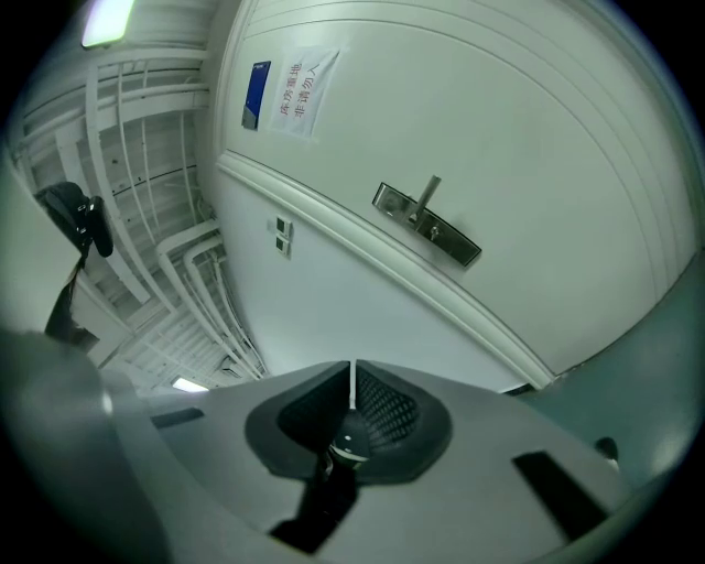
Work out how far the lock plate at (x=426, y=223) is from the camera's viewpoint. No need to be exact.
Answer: 41 centimeters
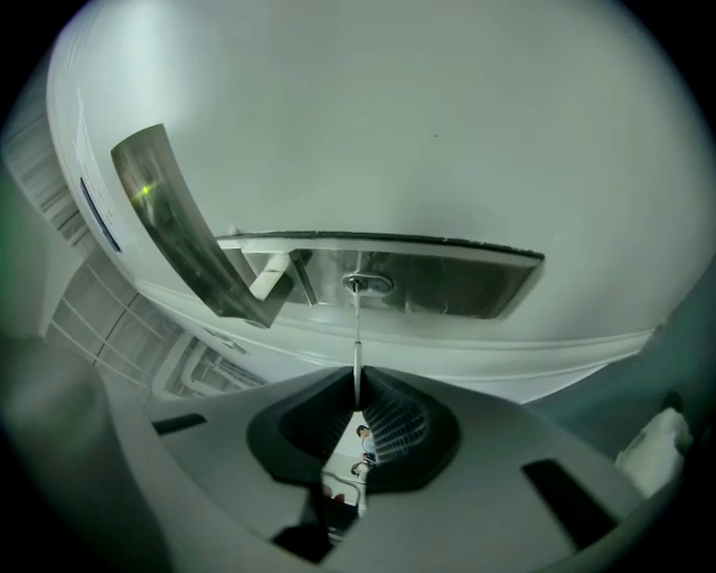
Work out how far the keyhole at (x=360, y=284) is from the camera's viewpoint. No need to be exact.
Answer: 13 centimeters
